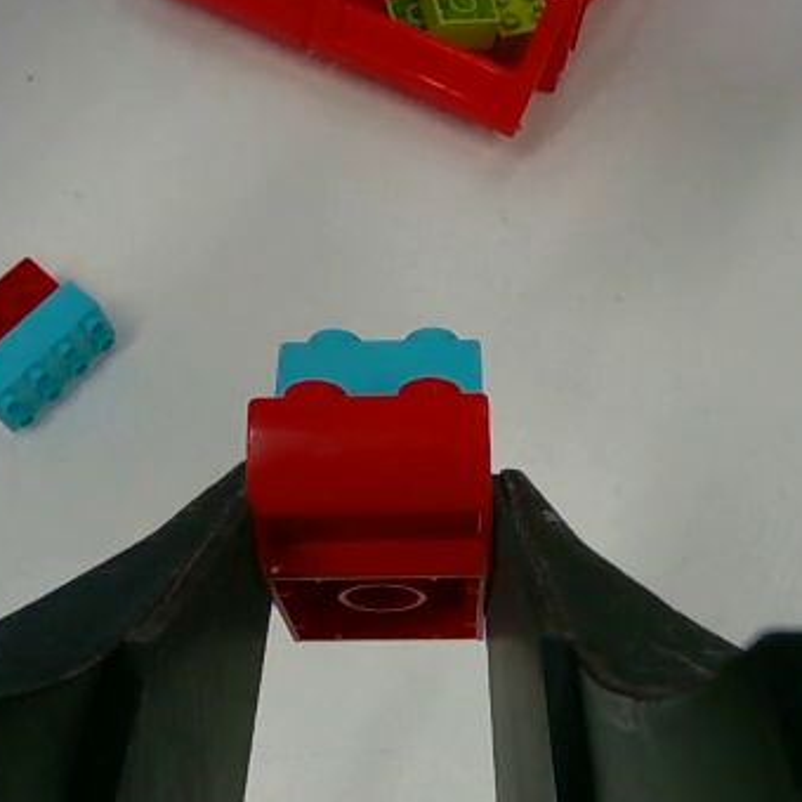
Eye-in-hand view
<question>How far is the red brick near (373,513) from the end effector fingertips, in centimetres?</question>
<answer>about 3.0 centimetres</answer>
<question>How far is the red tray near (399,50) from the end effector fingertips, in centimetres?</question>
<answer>about 34.7 centimetres</answer>
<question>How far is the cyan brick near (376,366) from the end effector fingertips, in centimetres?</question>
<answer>about 2.4 centimetres</answer>
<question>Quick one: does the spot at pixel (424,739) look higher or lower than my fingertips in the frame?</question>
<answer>lower</answer>
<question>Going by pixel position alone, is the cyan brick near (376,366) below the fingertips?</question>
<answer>no</answer>
